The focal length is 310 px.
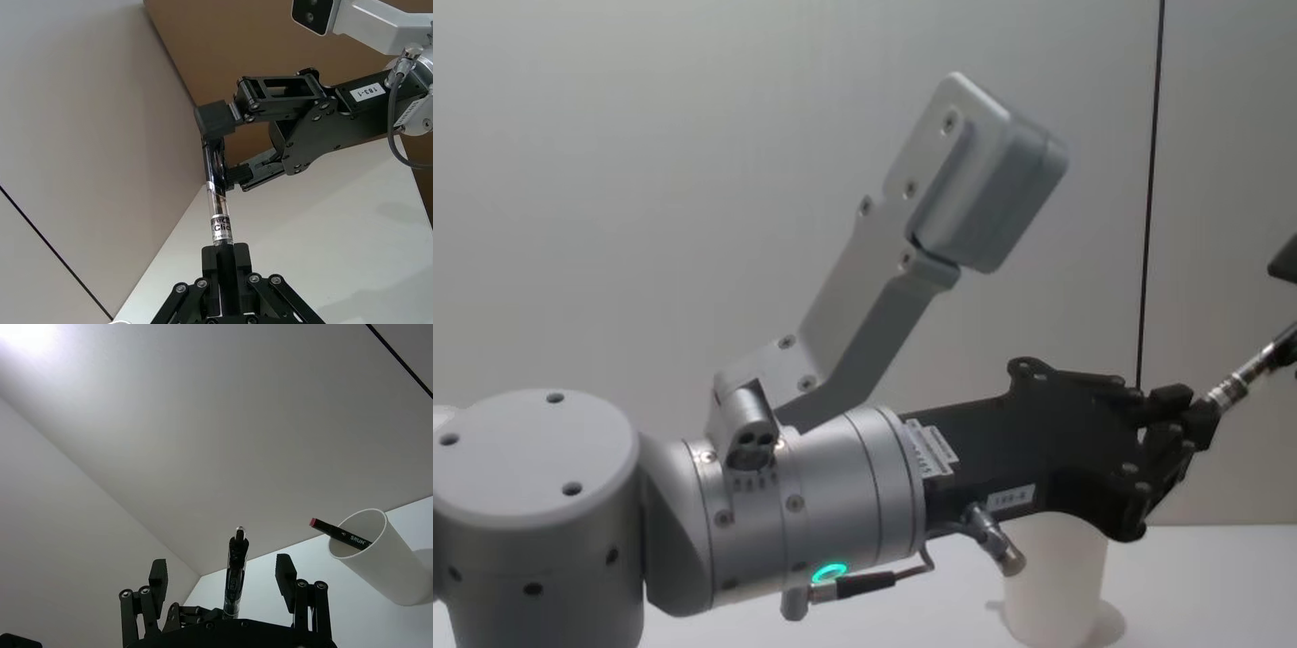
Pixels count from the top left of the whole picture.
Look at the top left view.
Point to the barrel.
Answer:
(217, 204)

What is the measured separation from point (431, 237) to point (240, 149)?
1.847 feet

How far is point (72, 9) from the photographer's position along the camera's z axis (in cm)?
60.5

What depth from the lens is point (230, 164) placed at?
940mm

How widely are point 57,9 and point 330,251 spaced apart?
0.65 m

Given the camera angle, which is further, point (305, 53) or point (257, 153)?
point (257, 153)

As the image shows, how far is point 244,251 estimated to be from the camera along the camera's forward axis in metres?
0.16

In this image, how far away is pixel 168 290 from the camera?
53.6 centimetres

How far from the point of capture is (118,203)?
23.91 inches

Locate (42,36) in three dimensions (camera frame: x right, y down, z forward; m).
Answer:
(-0.316, -0.227, 0.538)

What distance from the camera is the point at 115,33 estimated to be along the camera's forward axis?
697mm

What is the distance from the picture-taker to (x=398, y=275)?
1.188 feet

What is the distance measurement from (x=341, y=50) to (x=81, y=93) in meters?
0.56

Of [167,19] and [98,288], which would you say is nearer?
[98,288]

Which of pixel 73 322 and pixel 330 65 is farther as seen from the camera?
pixel 330 65

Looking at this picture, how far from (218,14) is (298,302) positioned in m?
0.72

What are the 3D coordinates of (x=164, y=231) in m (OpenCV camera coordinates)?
(-0.119, 0.158, 0.695)

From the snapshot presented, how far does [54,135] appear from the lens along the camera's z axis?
52.3 cm
